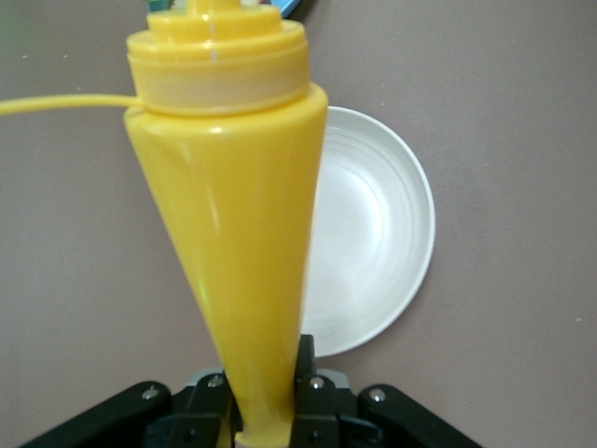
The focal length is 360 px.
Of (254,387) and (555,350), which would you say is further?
(555,350)

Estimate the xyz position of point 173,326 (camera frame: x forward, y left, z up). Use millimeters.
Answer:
(320, 113, -90)

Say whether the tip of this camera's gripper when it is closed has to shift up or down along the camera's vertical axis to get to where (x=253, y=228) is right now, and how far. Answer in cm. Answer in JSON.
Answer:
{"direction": "up", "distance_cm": 5.9}

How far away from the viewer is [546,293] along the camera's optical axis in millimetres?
241

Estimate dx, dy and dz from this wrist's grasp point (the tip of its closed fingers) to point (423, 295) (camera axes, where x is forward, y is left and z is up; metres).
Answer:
(0.101, -0.100, 0.008)

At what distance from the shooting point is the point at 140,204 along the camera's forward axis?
36.4 cm

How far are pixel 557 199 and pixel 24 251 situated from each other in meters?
0.511

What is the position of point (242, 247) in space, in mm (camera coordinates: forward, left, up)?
(85, 14, -5)

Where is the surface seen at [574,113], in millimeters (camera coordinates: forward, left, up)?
(263, -201, 83)

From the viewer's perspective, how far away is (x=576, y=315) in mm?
234

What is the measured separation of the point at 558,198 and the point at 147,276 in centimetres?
34.6

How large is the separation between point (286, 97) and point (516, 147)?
10.04 inches

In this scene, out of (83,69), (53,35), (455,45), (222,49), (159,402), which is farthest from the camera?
(53,35)

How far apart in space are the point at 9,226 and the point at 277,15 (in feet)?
1.555

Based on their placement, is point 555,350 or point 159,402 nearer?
point 159,402

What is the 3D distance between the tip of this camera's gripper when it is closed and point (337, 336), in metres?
0.102

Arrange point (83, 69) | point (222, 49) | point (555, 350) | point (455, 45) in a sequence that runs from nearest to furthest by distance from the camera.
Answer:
point (222, 49)
point (555, 350)
point (455, 45)
point (83, 69)

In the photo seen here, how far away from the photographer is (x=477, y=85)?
290 millimetres

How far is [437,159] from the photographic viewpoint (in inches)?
11.24

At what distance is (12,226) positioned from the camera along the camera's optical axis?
41.2cm

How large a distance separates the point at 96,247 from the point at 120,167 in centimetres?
8.8

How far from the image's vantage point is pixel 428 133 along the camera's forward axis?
292 mm

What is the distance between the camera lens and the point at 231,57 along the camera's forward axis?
0.233 feet

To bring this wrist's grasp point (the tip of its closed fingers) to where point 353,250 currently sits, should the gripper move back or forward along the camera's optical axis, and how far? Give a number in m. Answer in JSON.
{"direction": "forward", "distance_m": 0.117}

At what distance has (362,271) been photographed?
275 mm

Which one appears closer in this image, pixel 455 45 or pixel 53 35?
pixel 455 45

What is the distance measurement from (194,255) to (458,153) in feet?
0.826
